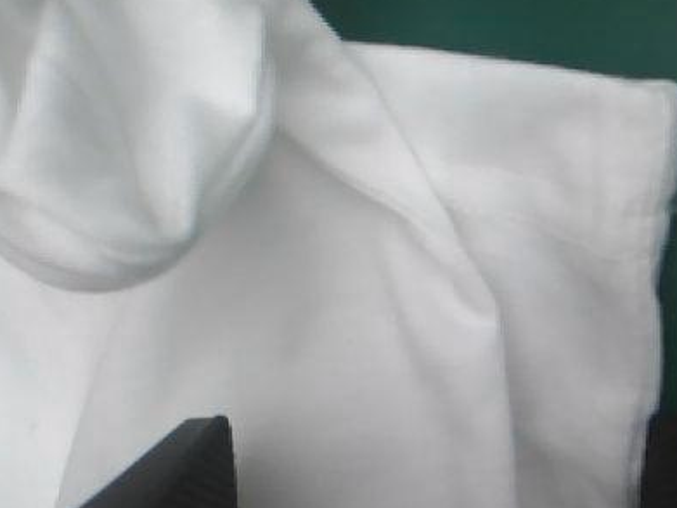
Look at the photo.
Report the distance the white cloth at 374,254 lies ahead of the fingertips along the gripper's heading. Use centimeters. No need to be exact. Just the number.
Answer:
3
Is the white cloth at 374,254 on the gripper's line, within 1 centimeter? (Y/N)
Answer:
N
